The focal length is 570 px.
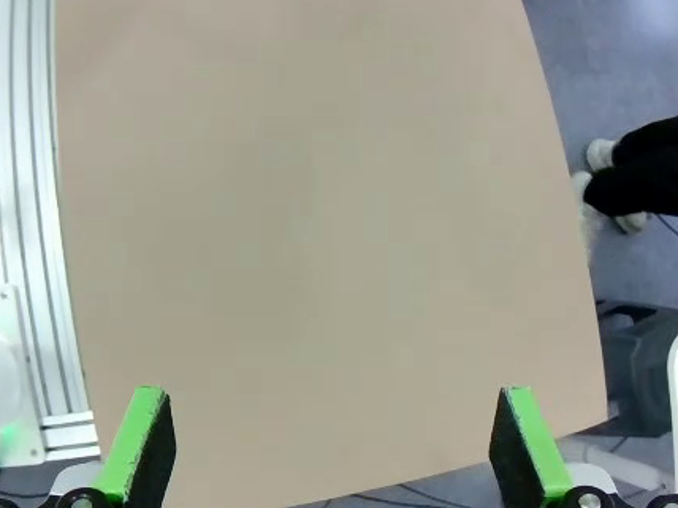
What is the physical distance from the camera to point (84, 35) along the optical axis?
0.59 m

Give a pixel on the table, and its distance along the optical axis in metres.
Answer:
(297, 147), 0.624 metres

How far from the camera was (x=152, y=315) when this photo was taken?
578mm

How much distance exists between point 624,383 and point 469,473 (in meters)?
0.55

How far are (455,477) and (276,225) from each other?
47.51 inches

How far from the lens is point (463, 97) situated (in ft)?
2.19

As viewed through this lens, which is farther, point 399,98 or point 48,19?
point 48,19

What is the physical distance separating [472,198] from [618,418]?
3.119 ft

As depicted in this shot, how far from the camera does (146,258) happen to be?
0.58 meters

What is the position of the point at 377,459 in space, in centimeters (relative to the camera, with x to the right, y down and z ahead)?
(4.4, 22.7, 60.4)

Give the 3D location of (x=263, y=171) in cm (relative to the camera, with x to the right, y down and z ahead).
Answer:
(-8.1, -9.0, 61.4)

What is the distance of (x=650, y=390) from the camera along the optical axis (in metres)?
1.19

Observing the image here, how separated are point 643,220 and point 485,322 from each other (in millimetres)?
1327

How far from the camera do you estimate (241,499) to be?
0.57m

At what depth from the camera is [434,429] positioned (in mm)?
618

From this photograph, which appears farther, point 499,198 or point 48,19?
point 48,19

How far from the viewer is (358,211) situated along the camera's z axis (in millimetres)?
628

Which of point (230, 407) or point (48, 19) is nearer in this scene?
point (230, 407)
